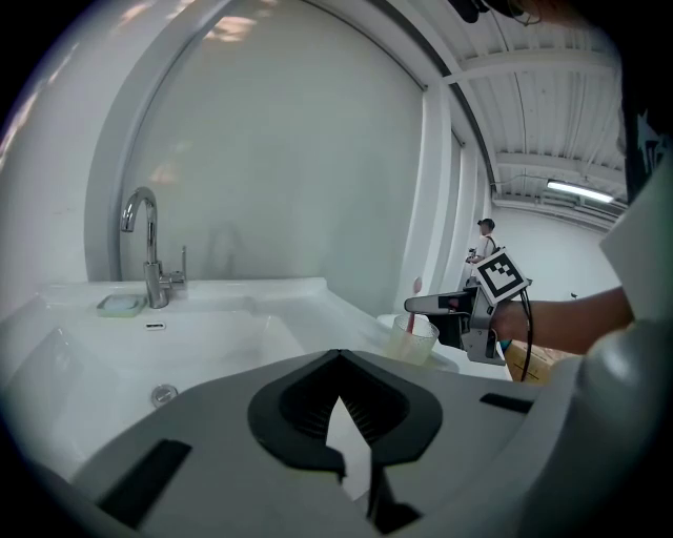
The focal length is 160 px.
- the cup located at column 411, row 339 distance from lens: 8.7 inches
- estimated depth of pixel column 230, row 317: 12.9 inches
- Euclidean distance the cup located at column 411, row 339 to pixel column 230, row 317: 15.2 inches
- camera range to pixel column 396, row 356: 9.3 inches
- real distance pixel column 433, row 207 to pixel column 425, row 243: 10.6 inches
